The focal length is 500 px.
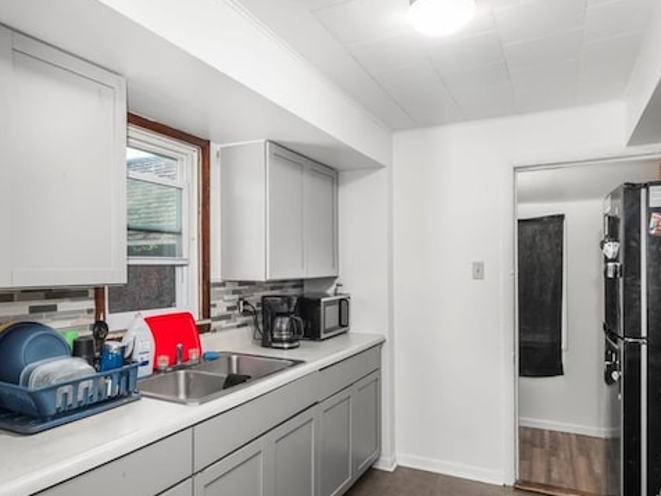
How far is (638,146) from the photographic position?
2793 mm

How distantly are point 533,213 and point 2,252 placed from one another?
142 inches

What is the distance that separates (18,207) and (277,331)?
61.1 inches

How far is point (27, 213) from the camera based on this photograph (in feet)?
4.49

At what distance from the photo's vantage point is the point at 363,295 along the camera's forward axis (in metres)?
3.31

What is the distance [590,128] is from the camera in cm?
289

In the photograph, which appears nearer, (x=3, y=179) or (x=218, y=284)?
(x=3, y=179)

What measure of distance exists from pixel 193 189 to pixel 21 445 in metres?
1.63

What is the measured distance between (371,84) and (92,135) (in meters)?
1.44

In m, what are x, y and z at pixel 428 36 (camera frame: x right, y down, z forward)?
(0.39, -0.84, 2.03)

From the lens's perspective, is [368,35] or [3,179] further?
[368,35]

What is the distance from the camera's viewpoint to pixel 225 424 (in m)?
1.67

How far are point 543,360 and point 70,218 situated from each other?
141 inches

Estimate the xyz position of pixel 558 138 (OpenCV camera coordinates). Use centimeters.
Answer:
(132, -63, 297)

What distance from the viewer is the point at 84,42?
57.2 inches

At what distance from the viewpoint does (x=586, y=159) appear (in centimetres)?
288

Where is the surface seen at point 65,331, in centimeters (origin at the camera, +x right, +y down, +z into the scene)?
(-97, 31, 176)

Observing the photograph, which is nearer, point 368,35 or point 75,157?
point 75,157

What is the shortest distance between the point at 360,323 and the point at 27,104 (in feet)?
7.82

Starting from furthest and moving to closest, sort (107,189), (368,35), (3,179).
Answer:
(368,35) > (107,189) > (3,179)

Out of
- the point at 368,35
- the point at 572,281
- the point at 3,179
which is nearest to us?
the point at 3,179

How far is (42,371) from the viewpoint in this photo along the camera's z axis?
137 centimetres

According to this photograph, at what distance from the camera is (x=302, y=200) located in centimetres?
292
